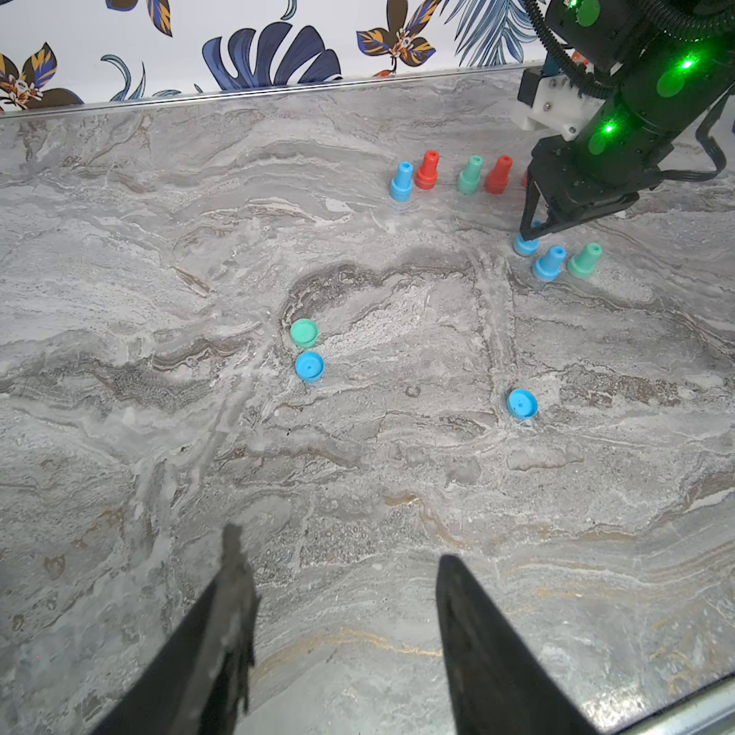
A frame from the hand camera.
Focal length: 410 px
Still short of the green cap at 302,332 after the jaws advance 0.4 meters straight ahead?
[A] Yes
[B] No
[B]
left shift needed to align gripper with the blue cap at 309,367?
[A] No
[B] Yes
[B]
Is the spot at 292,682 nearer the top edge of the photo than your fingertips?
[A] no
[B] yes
[A]
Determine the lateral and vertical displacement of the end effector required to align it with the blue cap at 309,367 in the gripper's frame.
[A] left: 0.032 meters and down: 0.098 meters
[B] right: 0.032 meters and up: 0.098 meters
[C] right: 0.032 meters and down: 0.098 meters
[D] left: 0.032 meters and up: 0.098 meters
[A]
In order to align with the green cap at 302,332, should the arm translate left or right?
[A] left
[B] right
[A]
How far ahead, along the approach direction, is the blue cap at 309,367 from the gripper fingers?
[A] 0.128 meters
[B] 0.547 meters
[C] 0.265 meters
[C]
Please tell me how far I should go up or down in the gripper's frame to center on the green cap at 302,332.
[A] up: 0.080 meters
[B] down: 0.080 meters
[B]
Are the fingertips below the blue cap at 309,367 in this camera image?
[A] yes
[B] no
[A]
